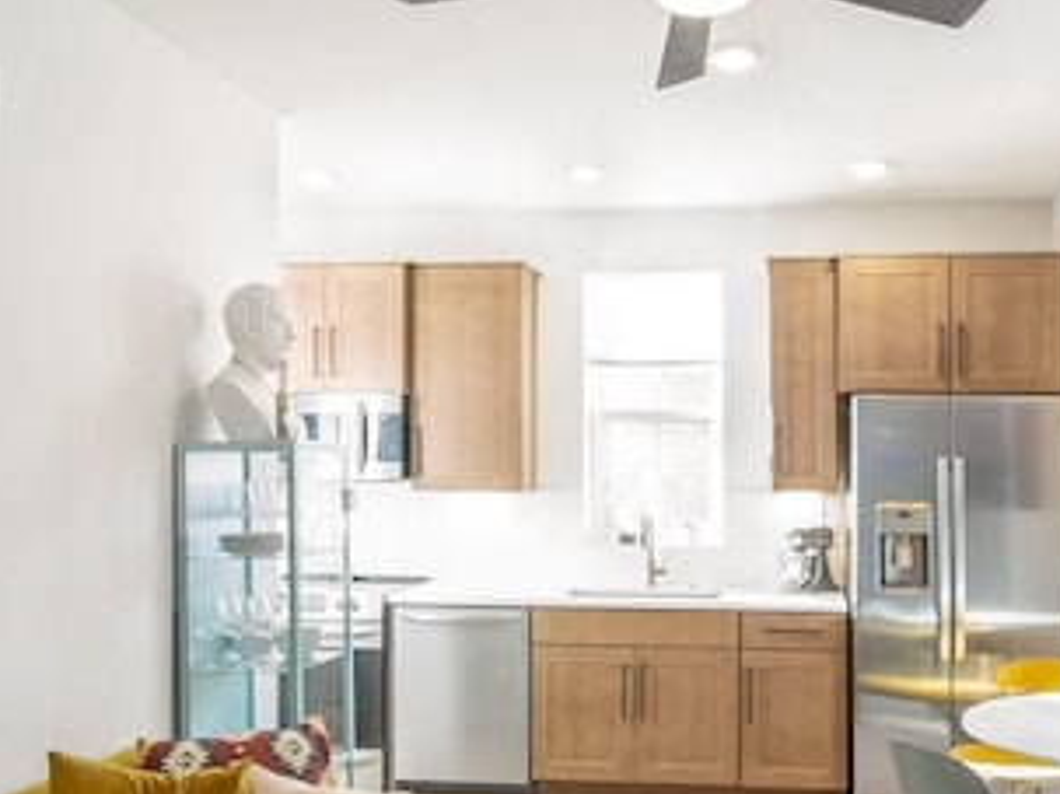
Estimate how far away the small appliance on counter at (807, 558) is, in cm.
572.3
